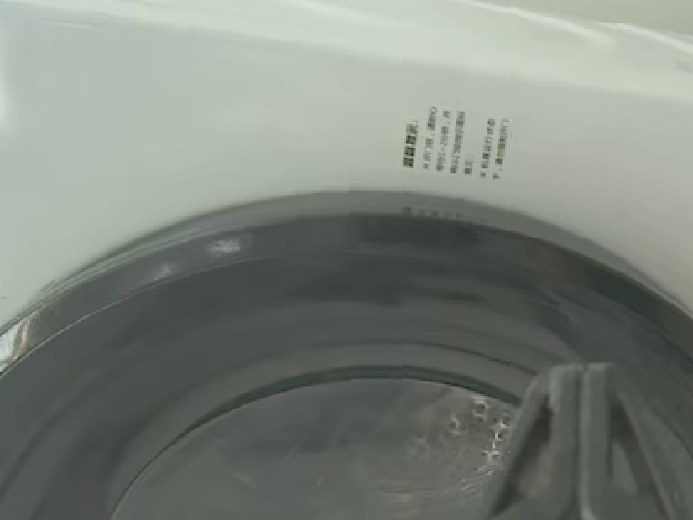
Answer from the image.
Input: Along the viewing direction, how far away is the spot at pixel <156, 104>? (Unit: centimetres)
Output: About 40.1 cm.
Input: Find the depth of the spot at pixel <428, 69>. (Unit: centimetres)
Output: About 38.8 cm.
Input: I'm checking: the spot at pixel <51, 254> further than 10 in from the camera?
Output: Yes.
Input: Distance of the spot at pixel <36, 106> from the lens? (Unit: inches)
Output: About 15.9 in.
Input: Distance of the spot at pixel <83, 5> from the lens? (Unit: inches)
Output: About 15.5 in.
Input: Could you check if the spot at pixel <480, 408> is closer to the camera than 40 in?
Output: Yes.
